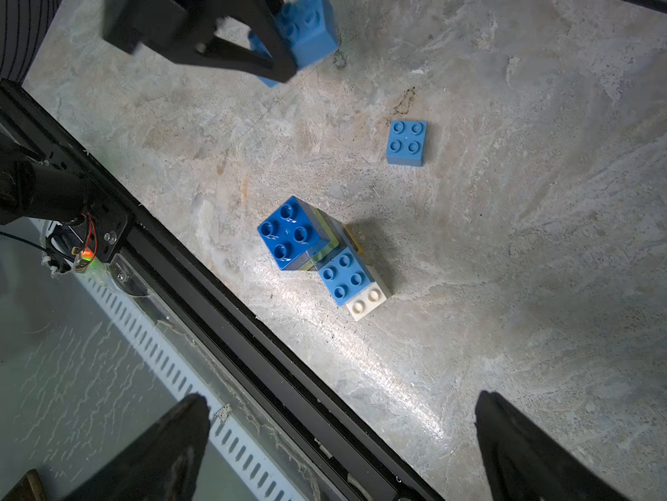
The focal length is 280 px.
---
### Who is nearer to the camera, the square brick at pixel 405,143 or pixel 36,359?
the square brick at pixel 405,143

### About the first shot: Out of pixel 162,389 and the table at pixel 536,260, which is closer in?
the table at pixel 536,260

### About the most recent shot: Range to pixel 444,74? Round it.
roughly 25 cm

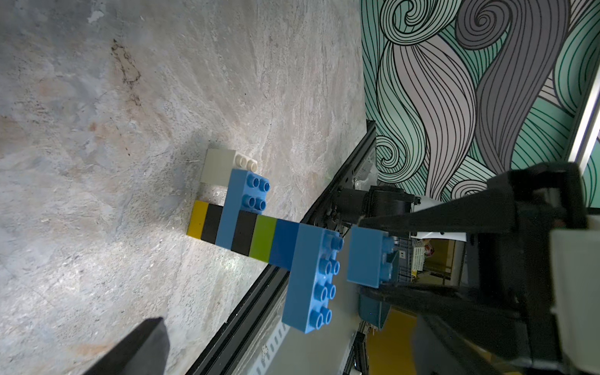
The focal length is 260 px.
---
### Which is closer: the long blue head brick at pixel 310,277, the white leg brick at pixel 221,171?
the long blue head brick

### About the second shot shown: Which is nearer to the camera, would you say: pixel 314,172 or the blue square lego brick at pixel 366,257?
the blue square lego brick at pixel 366,257

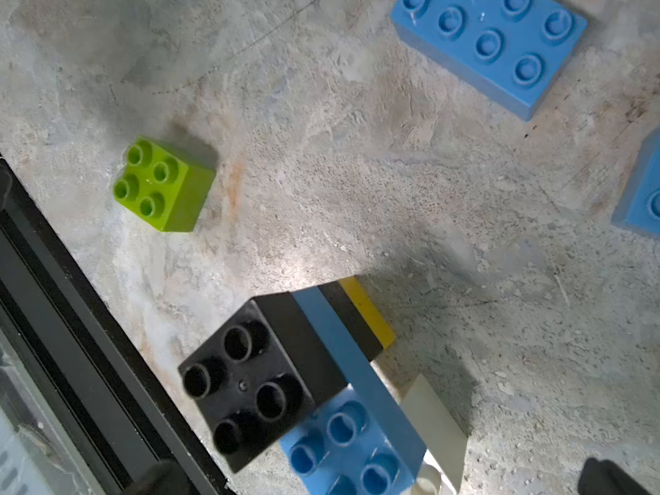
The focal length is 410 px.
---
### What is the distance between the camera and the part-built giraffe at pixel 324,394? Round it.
roughly 11 cm

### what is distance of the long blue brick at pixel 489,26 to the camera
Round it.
roughly 14 cm

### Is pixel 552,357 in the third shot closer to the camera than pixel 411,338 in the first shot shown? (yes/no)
yes

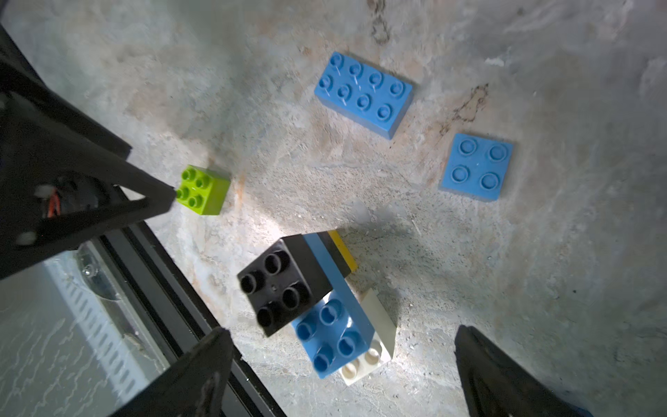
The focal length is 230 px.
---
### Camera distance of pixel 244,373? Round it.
roughly 20 cm

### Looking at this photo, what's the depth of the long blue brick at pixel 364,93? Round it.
roughly 15 cm

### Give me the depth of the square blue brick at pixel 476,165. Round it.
roughly 14 cm

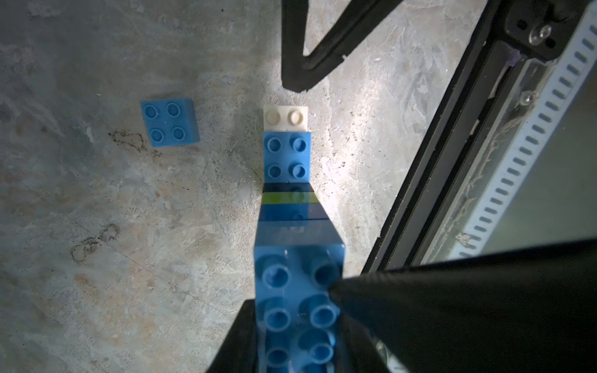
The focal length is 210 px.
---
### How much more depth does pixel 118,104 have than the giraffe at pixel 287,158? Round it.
roughly 4 cm

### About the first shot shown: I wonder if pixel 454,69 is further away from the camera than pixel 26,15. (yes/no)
no

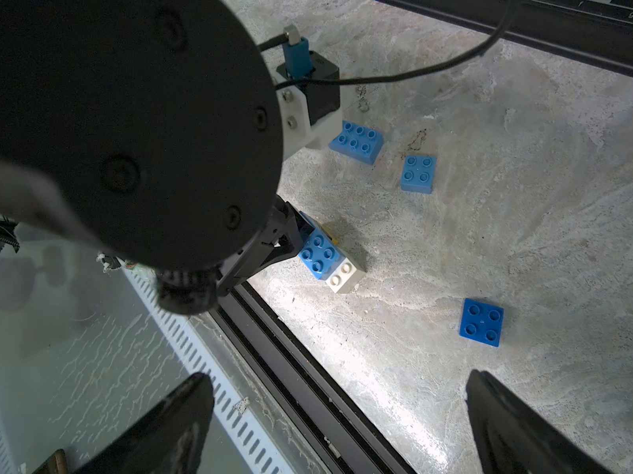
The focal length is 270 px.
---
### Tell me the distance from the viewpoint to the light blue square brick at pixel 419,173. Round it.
roughly 27 cm

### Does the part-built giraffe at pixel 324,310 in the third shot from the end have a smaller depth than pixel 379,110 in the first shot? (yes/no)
yes

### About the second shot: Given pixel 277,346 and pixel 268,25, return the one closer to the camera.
pixel 268,25

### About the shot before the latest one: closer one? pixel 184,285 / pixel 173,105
pixel 173,105

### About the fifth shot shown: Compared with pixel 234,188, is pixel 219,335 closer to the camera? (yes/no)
no

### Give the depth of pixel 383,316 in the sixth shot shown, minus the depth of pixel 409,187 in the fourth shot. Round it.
11 cm

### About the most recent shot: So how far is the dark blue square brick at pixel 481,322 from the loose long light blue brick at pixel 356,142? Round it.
roughly 21 cm

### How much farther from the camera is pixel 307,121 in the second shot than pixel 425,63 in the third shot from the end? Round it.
24 cm

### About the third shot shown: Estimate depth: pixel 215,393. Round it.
roughly 13 cm

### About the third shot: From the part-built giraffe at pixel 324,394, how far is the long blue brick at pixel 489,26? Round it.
roughly 12 cm

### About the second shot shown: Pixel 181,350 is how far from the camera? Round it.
roughly 24 cm

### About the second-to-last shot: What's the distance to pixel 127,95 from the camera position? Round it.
roughly 17 cm

